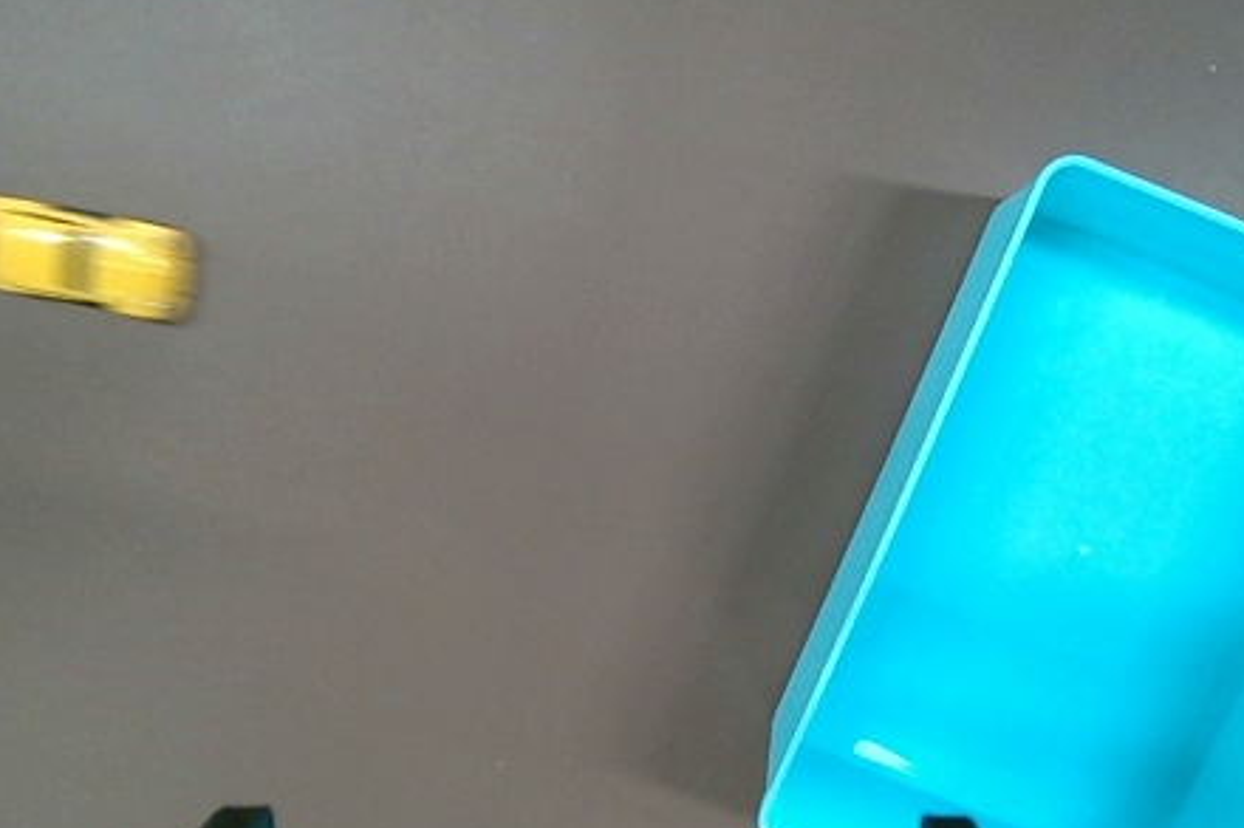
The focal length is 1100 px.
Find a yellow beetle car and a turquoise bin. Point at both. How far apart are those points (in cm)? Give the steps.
Yellow beetle car: pixel (128, 267), depth ≈ 55.0 cm
Turquoise bin: pixel (1203, 487), depth ≈ 55.6 cm
Difference in the image plane ≈ 55.7 cm
Depth difference = 55.6 - 55.0 = 0.6 cm
Distance = √(difference in the image plane² + depth difference²) = √(55.7² + 0.6²) = 55.7 cm
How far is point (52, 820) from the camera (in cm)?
60.7
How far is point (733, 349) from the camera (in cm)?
55.4
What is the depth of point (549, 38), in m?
0.534
